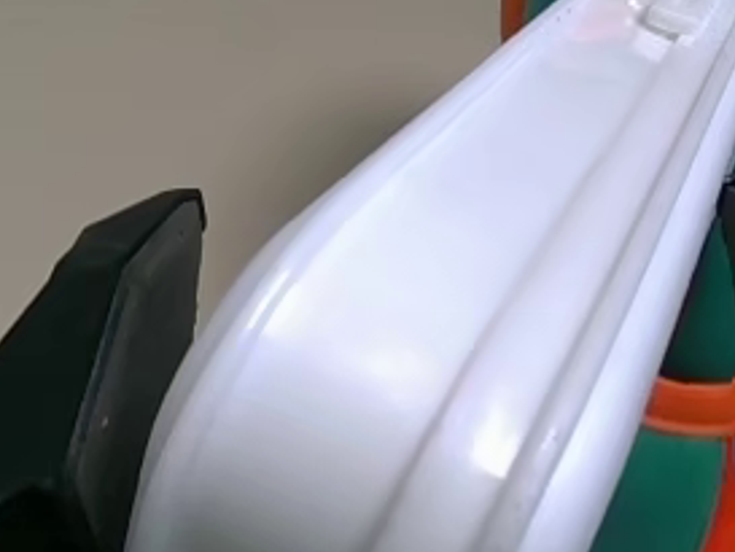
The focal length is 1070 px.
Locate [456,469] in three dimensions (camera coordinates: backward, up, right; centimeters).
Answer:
(-8.2, -1.4, 0.7)

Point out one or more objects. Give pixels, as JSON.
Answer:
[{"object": "case", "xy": [523, 257]}]

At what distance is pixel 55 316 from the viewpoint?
96mm

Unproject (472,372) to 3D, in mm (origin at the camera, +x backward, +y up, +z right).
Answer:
(-88, -8, 9)

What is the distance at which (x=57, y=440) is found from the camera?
0.082 metres

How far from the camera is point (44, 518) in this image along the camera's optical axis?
0.080 meters

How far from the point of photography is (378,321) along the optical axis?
0.091 metres

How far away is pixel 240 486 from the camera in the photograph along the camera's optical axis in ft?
0.273

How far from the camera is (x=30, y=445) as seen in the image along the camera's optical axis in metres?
0.081

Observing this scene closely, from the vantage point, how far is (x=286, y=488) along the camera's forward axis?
0.270 feet

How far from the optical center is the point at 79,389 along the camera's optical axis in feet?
0.286
